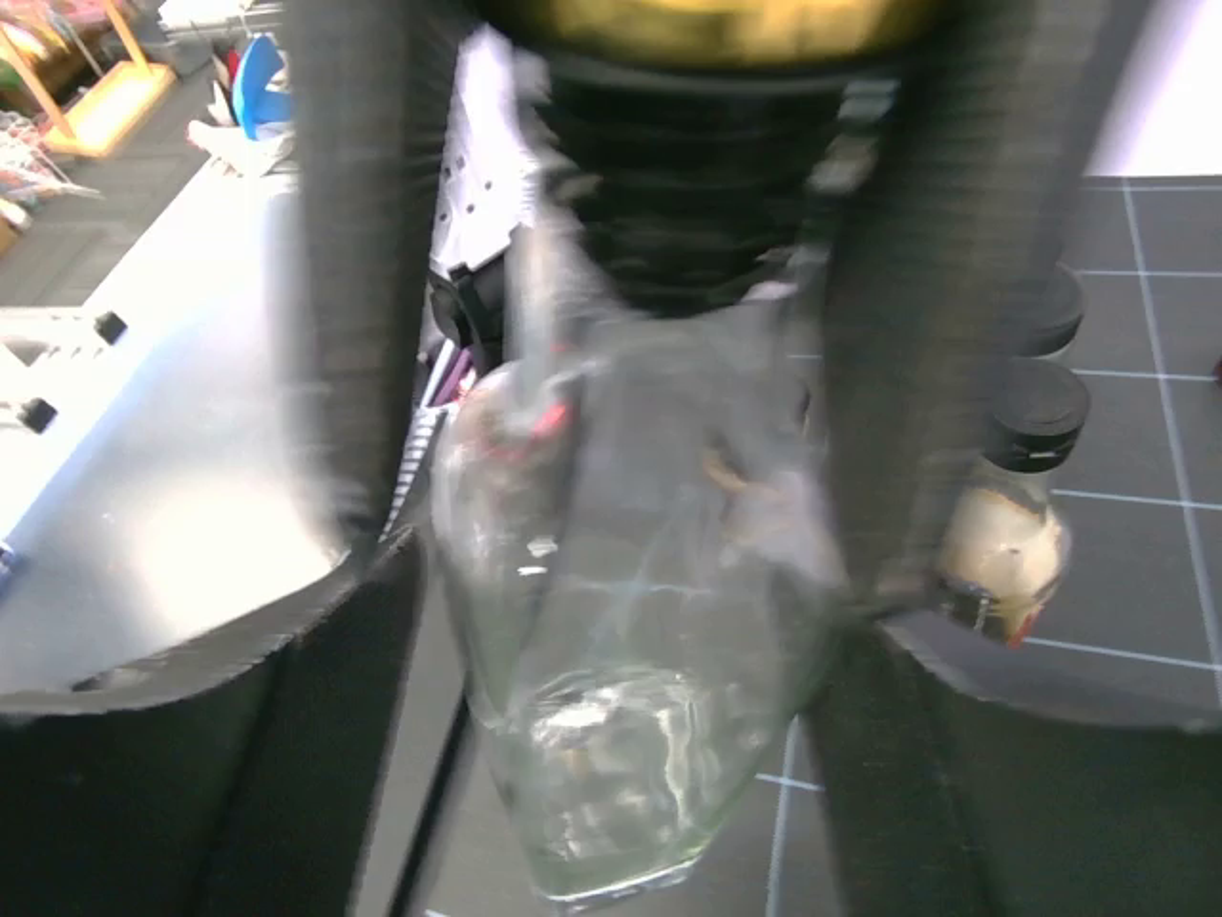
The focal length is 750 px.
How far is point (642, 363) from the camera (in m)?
0.08
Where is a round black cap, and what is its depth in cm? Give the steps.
Pixel: (1041, 405)
Edges: (1014, 471), (1059, 365)
Apparent size = √((1059 − 1014)² + (471 − 365)²) = 115 px
Real size ≈ 3.5 cm
Distance = focal length × real size ÷ apparent size = 750 × 3.5 ÷ 115 = 22.8 cm
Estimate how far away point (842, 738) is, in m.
0.11
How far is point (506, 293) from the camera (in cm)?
50.7
